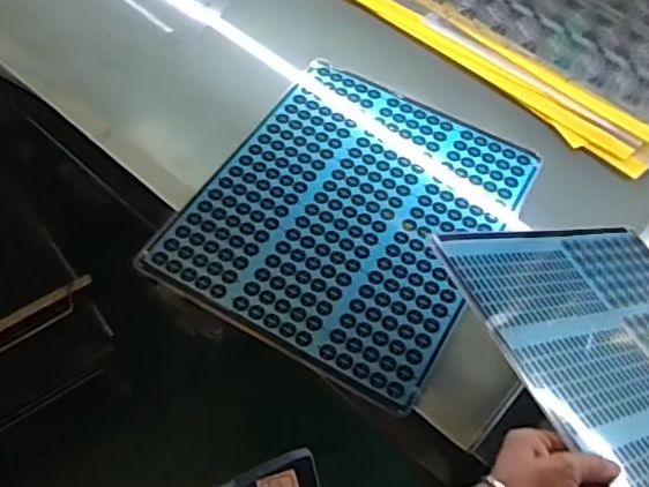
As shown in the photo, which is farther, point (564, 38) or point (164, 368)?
point (164, 368)

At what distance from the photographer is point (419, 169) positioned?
0.87 metres

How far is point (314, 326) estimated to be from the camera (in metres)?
0.73

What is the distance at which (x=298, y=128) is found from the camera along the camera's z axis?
89.2cm

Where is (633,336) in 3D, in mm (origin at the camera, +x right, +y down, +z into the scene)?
(300, 90, 657)

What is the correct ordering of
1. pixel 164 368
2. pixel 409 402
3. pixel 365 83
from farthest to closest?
pixel 164 368 → pixel 365 83 → pixel 409 402

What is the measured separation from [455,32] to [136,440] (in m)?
0.99

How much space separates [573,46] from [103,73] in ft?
2.22

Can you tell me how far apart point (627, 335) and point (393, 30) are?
60.1 cm

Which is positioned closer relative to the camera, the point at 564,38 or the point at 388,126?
the point at 388,126

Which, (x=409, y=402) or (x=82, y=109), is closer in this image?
(x=409, y=402)

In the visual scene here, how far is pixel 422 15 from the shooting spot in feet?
3.36

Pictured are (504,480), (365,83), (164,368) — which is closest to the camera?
(504,480)

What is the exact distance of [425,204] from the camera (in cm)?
83.4

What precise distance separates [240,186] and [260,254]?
104 mm

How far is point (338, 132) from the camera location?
89.6 cm

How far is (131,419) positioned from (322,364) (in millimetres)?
804

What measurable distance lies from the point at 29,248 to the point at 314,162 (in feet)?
2.36

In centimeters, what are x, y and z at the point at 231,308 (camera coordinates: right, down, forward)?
(-10.1, 7.1, 73.7)

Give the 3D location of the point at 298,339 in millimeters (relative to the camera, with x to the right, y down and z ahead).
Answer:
(-28, 103, 721)

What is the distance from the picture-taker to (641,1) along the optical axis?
3.531 ft

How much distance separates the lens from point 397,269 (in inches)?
30.64

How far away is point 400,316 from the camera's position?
74.1 centimetres
